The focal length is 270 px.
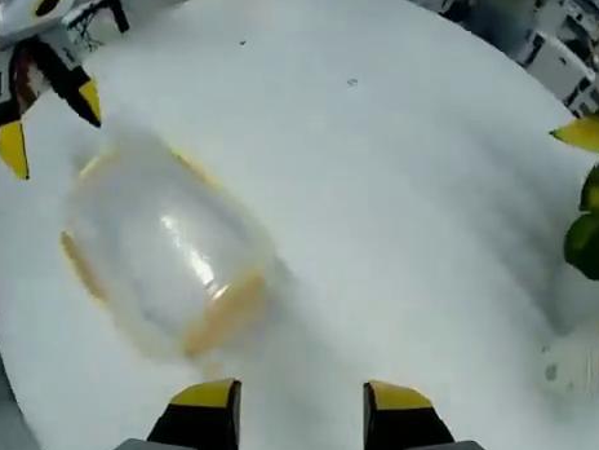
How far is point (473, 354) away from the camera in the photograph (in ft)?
0.59

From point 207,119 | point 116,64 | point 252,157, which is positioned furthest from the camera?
point 116,64

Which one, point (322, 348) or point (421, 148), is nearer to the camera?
point (322, 348)

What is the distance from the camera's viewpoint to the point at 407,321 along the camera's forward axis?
195mm

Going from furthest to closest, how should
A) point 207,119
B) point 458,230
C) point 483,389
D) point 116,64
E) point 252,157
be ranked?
1. point 116,64
2. point 207,119
3. point 252,157
4. point 458,230
5. point 483,389

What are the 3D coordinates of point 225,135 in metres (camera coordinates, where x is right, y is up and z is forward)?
(-0.080, 0.100, 0.280)

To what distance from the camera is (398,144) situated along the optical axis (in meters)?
0.28

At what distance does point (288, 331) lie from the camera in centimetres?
19.3

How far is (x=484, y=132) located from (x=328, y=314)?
0.33 m

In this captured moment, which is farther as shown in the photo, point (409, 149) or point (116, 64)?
point (116, 64)

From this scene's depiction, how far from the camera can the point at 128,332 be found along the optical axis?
0.19 metres

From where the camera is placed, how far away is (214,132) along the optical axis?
0.28 metres

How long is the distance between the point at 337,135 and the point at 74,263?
0.31m

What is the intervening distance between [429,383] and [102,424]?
291 millimetres

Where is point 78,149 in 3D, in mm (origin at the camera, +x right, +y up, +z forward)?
(-320, 125, 293)

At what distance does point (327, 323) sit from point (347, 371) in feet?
0.13

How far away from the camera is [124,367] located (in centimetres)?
17.5

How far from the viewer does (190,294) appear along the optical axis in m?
0.20

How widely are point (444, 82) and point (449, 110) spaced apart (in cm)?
8.3

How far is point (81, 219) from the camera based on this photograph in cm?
24.0

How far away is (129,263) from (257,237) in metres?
0.12

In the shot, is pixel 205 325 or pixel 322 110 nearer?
pixel 205 325

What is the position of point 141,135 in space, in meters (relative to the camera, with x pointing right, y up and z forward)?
(-0.195, 0.119, 0.290)
